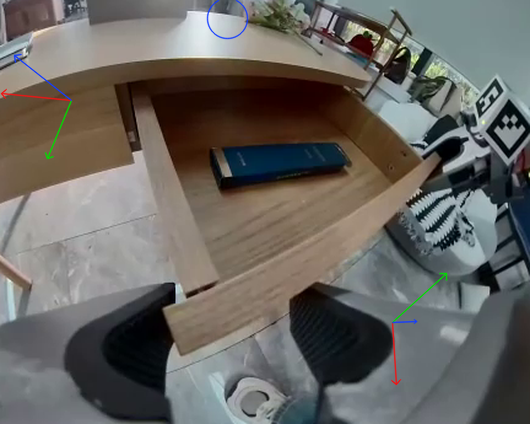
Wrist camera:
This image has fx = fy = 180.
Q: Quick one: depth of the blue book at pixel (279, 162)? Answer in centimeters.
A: 18.7 centimetres
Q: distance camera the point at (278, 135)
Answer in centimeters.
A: 23.7 centimetres
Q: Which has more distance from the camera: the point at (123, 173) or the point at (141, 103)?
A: the point at (123, 173)
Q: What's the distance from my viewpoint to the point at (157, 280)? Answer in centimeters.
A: 39.3 centimetres
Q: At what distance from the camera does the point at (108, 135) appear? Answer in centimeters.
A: 13.6 centimetres
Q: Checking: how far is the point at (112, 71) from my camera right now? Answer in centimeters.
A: 7.5 centimetres
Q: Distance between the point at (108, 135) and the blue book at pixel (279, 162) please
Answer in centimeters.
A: 18.5 centimetres
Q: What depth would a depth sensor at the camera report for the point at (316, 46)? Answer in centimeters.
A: 32.1 centimetres
